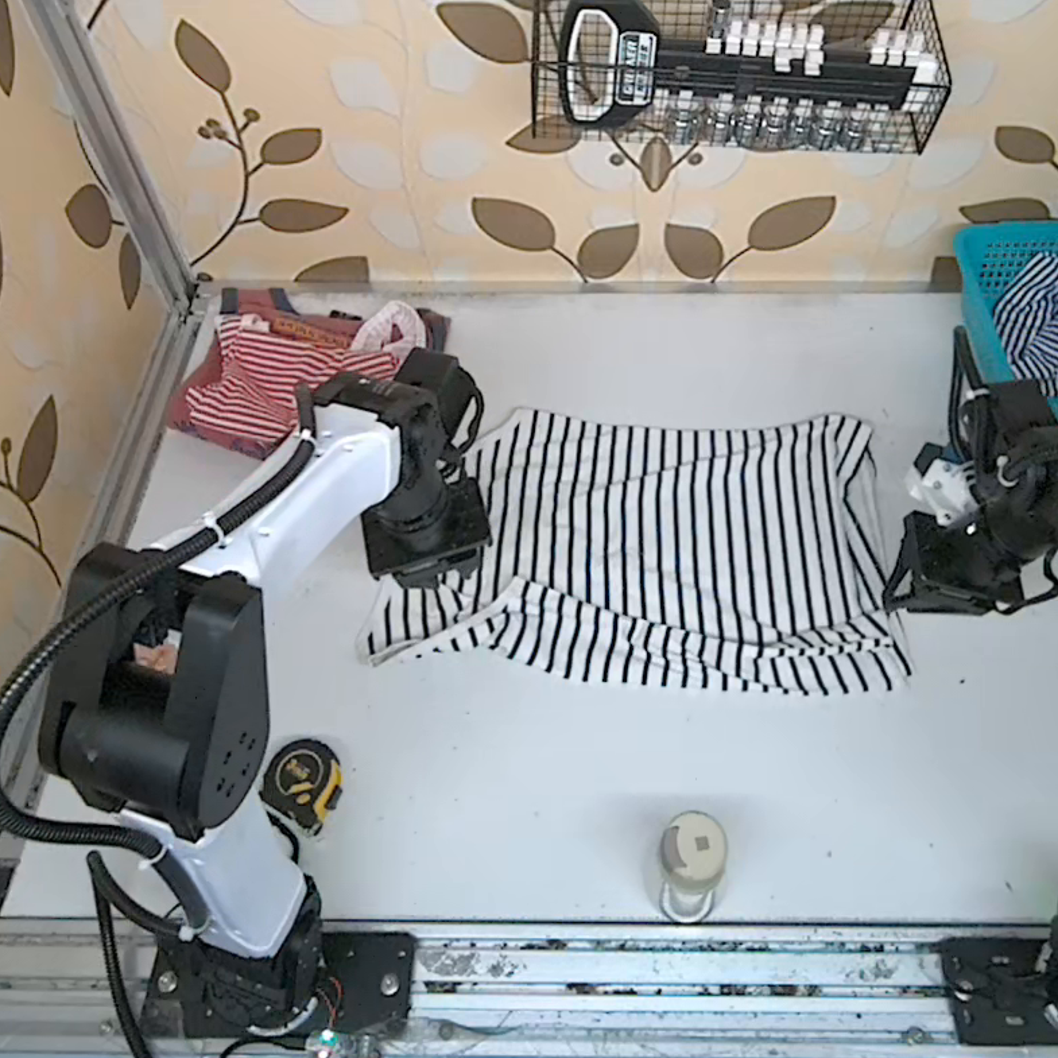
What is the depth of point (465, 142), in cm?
110.2
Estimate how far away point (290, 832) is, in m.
0.832
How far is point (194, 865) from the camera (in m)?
0.542
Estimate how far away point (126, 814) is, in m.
0.515
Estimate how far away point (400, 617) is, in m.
0.954
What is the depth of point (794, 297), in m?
1.222
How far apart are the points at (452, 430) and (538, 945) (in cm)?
41.5
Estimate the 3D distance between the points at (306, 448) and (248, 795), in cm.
19.0
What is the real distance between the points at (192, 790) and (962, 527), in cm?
58.6
